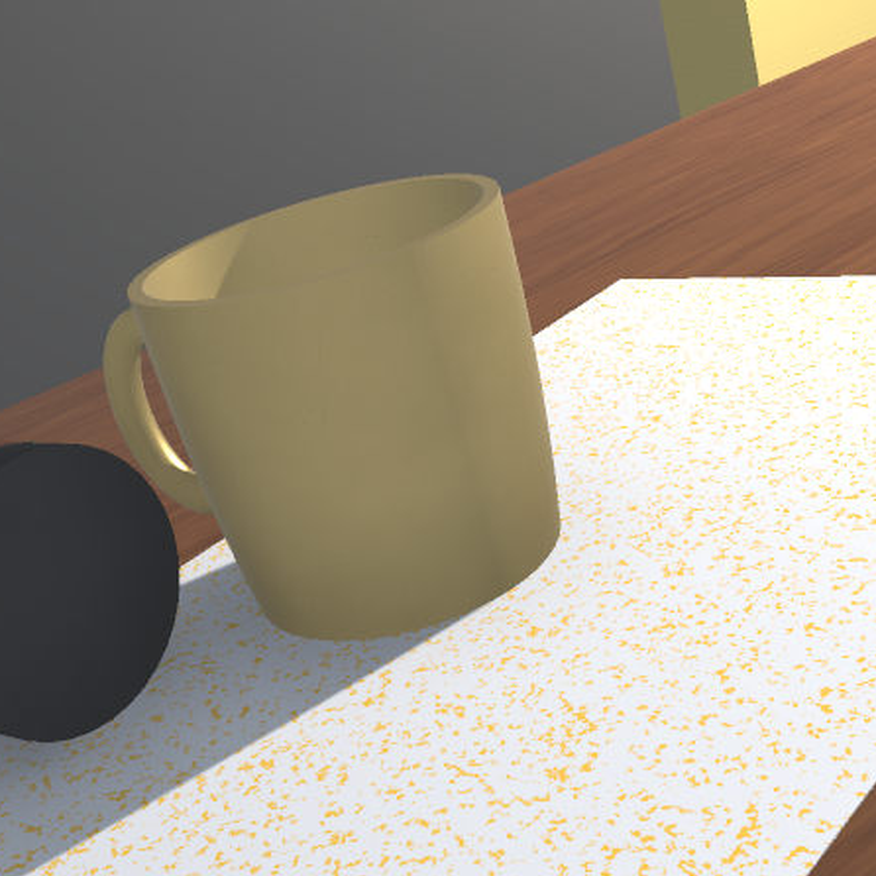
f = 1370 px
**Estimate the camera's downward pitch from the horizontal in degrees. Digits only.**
21

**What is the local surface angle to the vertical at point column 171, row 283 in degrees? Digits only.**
0

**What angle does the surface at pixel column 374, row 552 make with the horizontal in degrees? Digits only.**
85

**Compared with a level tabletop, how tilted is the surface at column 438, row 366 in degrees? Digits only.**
88

